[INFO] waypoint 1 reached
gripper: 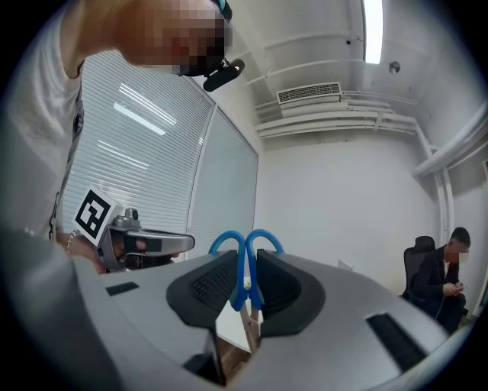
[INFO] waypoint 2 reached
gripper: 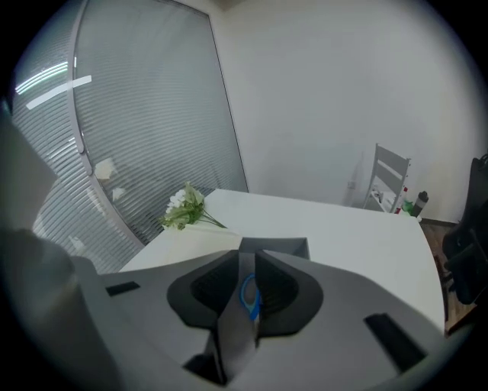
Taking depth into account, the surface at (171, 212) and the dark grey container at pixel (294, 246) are 33.6 cm apart.
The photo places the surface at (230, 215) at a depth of 36.1 cm.
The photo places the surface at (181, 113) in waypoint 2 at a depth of 58.5 cm.
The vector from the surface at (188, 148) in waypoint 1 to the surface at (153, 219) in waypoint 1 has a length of 54.6 cm.
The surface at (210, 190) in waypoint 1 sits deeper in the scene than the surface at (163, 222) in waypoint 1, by 32.6 cm.
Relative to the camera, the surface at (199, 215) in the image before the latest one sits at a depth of 85.6 cm.
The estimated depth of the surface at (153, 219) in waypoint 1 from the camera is 57.5 cm.
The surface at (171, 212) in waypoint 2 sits 31.1 cm from the camera.
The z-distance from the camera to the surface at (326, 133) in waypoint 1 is 162.8 cm.
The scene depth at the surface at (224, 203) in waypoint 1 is 111.2 cm.
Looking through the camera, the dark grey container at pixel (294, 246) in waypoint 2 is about 18.6 cm away.
